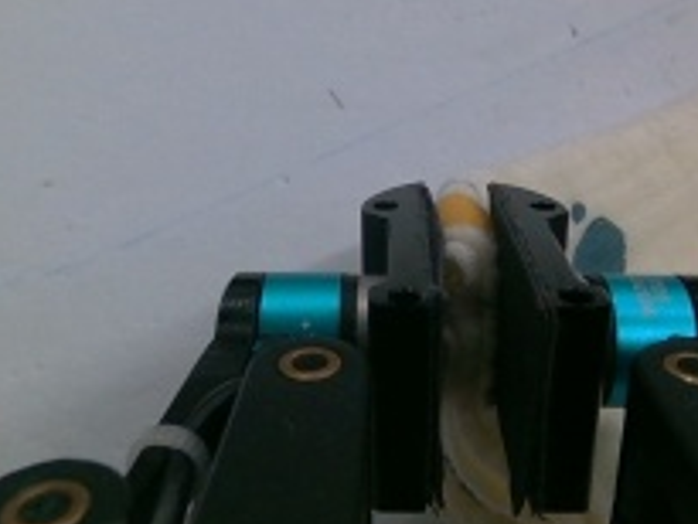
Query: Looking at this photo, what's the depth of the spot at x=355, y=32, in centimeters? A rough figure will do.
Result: approximately 17 centimeters
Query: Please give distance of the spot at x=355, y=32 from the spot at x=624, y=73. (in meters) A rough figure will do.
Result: approximately 0.07 meters
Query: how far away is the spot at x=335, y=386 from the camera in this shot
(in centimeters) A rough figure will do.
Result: approximately 7 centimeters
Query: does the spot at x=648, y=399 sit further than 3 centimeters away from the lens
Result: yes
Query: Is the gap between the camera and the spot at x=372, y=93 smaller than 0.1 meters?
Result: no
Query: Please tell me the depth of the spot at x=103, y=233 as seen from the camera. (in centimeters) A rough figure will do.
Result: approximately 14 centimeters
